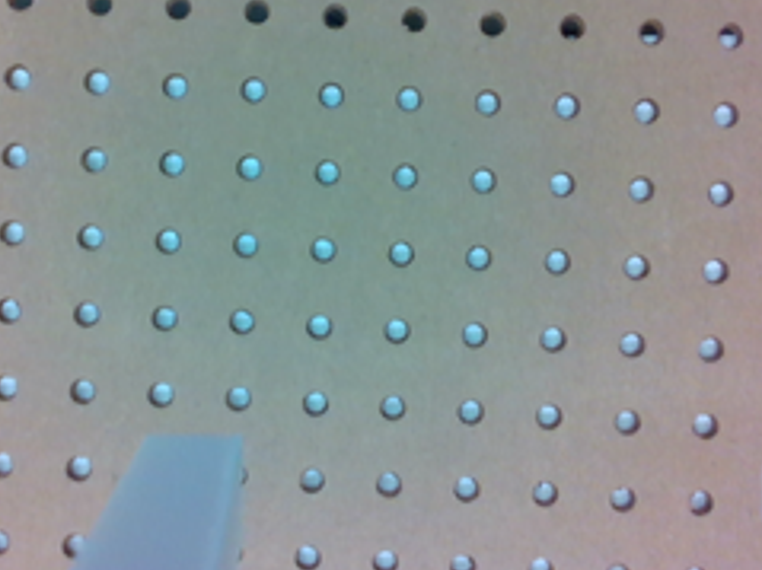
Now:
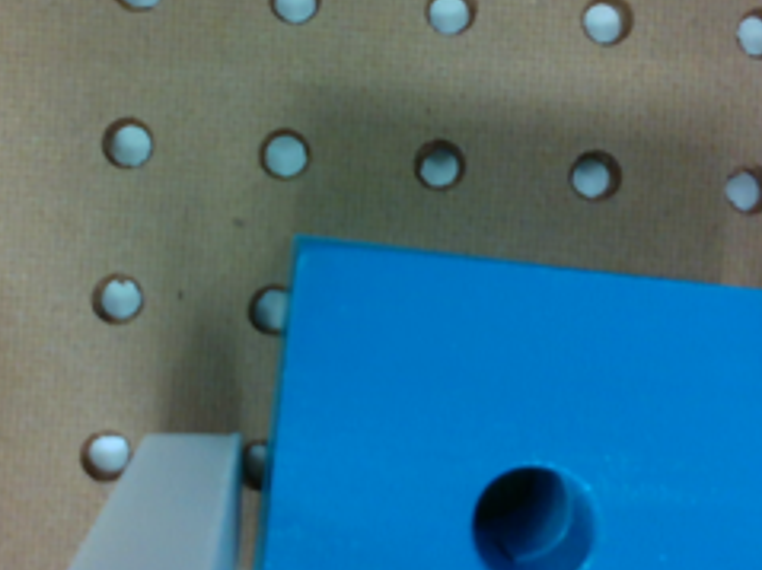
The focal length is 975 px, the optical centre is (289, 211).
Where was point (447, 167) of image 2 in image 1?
out of view
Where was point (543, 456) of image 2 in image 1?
out of view
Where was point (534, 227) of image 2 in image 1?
out of view
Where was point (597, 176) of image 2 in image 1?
out of view
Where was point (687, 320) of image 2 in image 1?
out of view
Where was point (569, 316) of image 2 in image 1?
out of view
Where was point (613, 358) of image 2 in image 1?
out of view
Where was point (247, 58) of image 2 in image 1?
out of view
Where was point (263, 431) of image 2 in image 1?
out of view
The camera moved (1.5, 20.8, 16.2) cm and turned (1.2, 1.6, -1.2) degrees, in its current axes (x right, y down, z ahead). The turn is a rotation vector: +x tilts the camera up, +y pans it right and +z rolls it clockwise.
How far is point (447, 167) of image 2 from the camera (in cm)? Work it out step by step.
In image 1: out of view, so can't triangulate
Depth ≈ 16.1 cm
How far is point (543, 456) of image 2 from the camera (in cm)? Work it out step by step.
In image 1: out of view, so can't triangulate
Depth ≈ 12.8 cm
